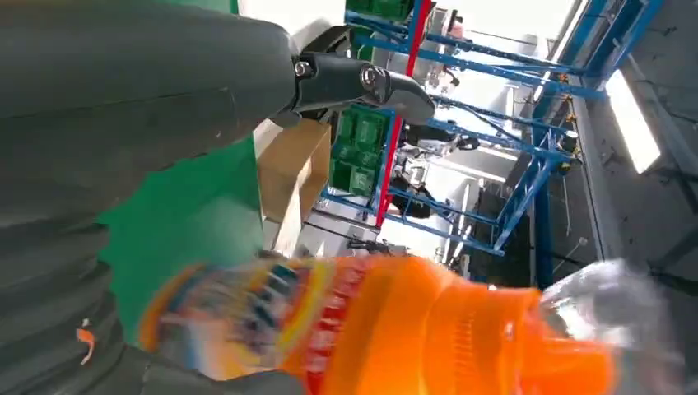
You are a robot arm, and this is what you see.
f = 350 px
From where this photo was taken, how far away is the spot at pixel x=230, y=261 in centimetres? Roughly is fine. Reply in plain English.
The camera sees the spot at pixel x=230, y=261 at a depth of 89 centimeters.

